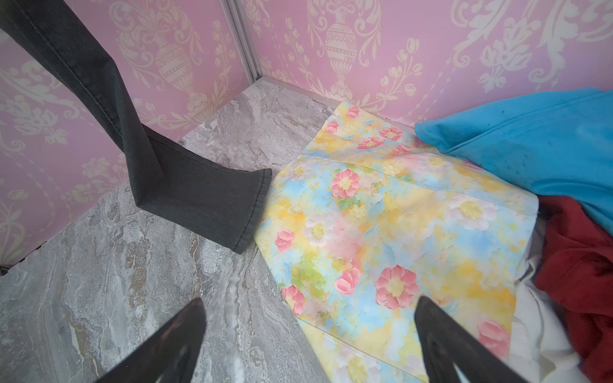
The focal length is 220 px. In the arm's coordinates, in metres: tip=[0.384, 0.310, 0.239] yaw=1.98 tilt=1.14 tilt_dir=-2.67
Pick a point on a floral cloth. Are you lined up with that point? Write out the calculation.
Floral cloth: at (390, 222)
Spot straight below the gripper: (328, 346)
Error right in the picture ≈ 0.097 m
Error up in the picture ≈ 0.130 m
Picture right, in the arm's axes = (cos(yaw), sin(yaw)) = (cos(1.98), sin(1.98)) = (-0.398, 0.917)
Picture up, in the arm's axes = (-sin(yaw), cos(yaw)) = (-0.917, -0.398)
Move = error right × picture right + error up × picture up = 0.097 × (-0.398, 0.917) + 0.130 × (-0.917, -0.398) = (-0.158, 0.037) m
New position = tip + move = (0.384, 0.310) + (-0.158, 0.037) = (0.226, 0.347) m
Distance to move = √((-0.158)² + 0.037²) = 0.162 m
Lined up (within 0.02 m)? 0.162 ≥ 0.02, so no
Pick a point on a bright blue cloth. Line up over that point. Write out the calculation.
Bright blue cloth: at (539, 138)
Spot straight below the gripper: (328, 346)
Error right in the picture ≈ 0.270 m
Error up in the picture ≈ 0.180 m
Picture right, in the arm's axes = (cos(yaw), sin(yaw)) = (cos(1.98), sin(1.98)) = (-0.398, 0.917)
Picture up, in the arm's axes = (-sin(yaw), cos(yaw)) = (-0.917, -0.398)
Move = error right × picture right + error up × picture up = 0.270 × (-0.398, 0.917) + 0.180 × (-0.917, -0.398) = (-0.273, 0.176) m
New position = tip + move = (0.384, 0.310) + (-0.273, 0.176) = (0.111, 0.486) m
Distance to move = √((-0.273)² + 0.176²) = 0.325 m
Lined up before moving (within 0.02 m)? 0.325 ≥ 0.02, so no
